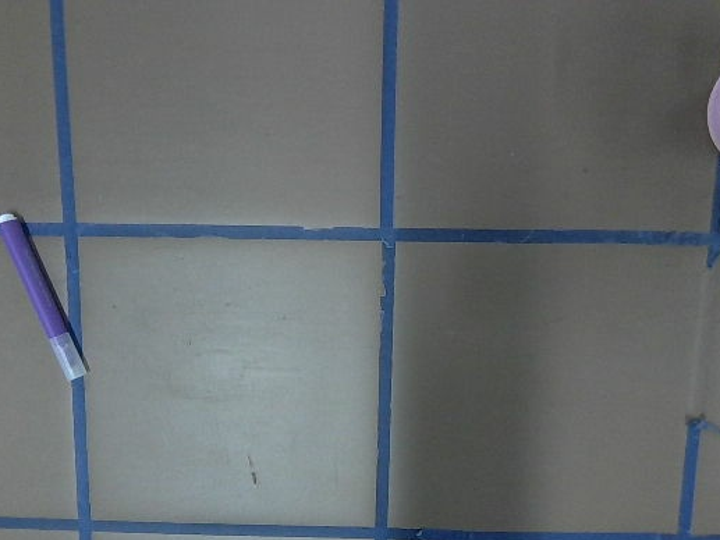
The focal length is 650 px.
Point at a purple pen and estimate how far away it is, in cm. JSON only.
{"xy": [11, 230], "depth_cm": 48.8}
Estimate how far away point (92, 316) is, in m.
0.504
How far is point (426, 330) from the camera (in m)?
0.498
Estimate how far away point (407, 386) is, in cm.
50.5
